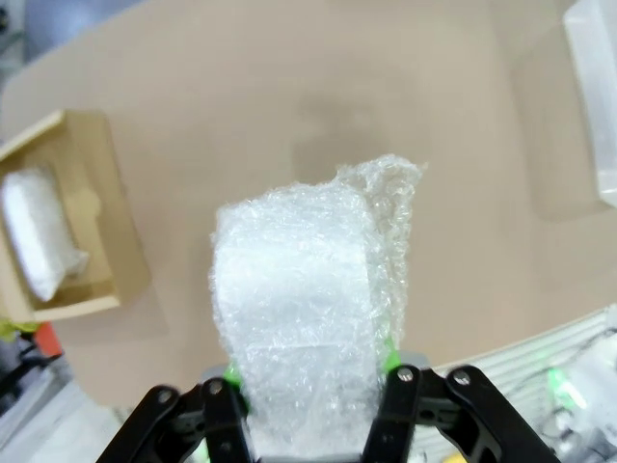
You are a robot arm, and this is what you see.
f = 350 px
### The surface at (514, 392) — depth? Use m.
About 0.628 metres

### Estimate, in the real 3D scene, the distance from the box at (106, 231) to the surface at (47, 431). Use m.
About 1.417 metres

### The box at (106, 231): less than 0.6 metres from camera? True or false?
True

